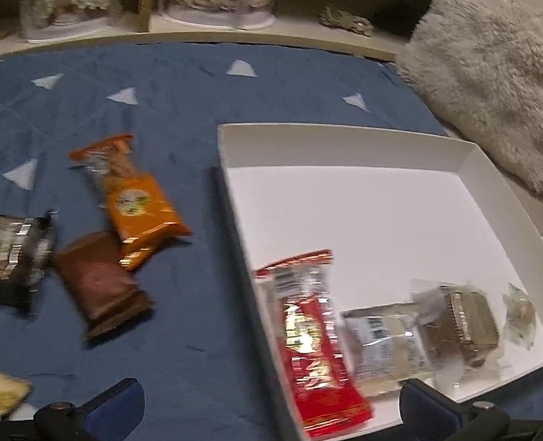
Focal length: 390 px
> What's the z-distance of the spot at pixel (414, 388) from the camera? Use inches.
Its depth is about 4.8in.
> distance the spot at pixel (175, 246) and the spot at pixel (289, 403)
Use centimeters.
Just about 16.1cm.
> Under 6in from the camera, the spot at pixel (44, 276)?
no
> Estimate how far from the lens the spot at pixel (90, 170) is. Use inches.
I'd say 12.4in.
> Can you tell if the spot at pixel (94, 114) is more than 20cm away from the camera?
yes
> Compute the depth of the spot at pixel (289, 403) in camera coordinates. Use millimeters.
Somewhere near 195mm.
